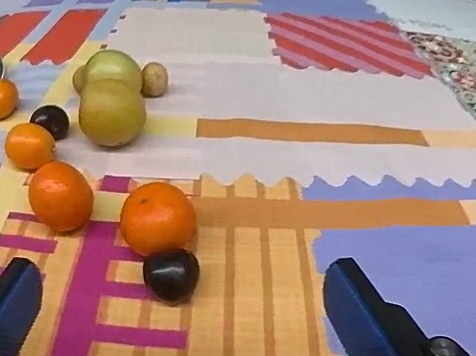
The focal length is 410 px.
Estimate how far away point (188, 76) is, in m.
0.384
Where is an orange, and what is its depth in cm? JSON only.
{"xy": [59, 194], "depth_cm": 21.6}
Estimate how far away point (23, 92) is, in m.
0.367
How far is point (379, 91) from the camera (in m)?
0.365
